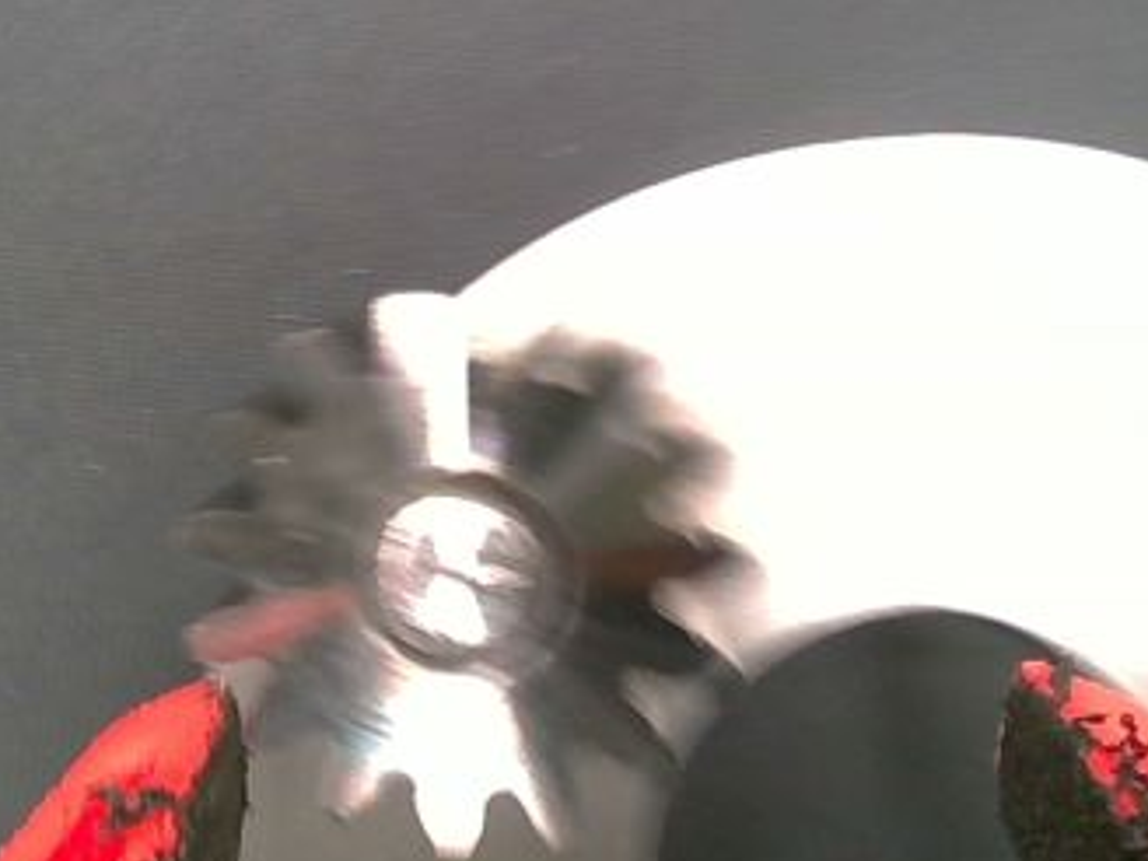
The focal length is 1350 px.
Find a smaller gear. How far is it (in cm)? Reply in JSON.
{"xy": [456, 537], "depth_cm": 10.5}
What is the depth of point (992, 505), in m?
0.123
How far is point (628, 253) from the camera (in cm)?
12.1
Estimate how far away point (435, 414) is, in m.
0.108
